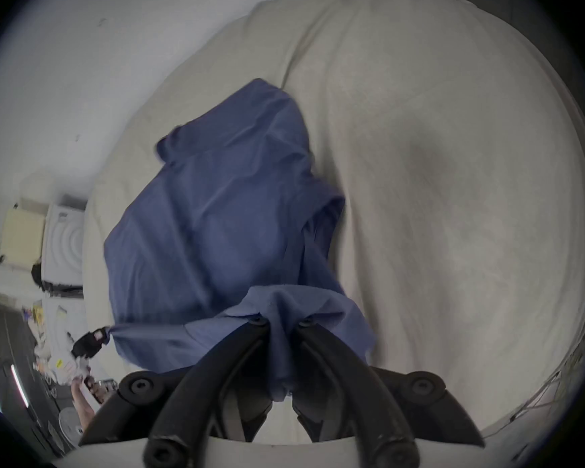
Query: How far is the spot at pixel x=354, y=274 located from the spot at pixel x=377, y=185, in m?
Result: around 0.075m
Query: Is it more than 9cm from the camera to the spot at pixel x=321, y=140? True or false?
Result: true
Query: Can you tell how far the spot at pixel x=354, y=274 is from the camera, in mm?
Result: around 148mm
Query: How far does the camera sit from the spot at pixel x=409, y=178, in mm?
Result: around 136mm
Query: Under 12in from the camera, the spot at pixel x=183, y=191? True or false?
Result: true
